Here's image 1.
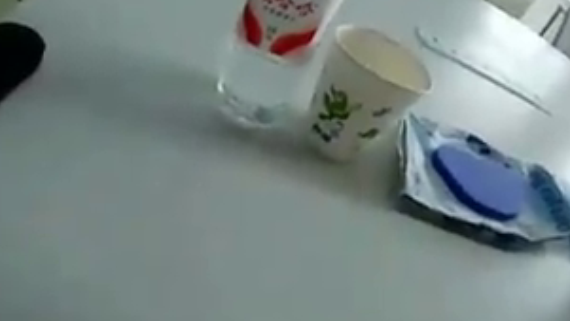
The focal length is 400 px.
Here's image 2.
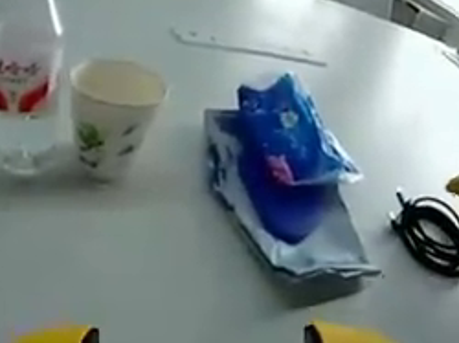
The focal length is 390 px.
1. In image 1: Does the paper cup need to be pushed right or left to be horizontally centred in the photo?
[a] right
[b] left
b
